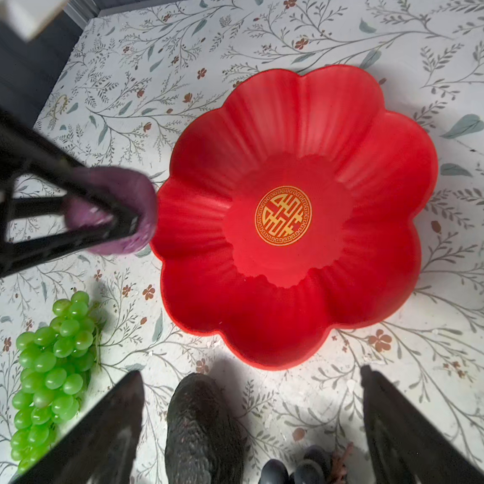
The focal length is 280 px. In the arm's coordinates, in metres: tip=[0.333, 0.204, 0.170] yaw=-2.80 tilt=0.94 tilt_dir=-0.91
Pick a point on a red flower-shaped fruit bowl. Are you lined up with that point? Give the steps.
Red flower-shaped fruit bowl: at (295, 190)
Where the gripper would land, going straight down: (329, 367)
Gap right in the image ~ -0.016 m
Gap up in the image ~ 0.152 m
Image right, in the arm's axes = (cos(yaw), sin(yaw)) = (cos(-2.80), sin(-2.80)) = (-0.942, -0.335)
Image up, in the arm's axes = (-sin(yaw), cos(yaw)) = (0.335, -0.942)
Move = gap right * image right + gap up * image up = -0.016 * (-0.942, -0.335) + 0.152 * (0.335, -0.942) = (0.066, -0.138) m
Target = tip + move = (0.333, 0.204) + (0.066, -0.138) = (0.399, 0.066) m
Length of the move = sqrt(0.066**2 + (-0.138)**2) = 0.153 m
Lined up (within 0.02 m)? 0.153 >= 0.02, so no
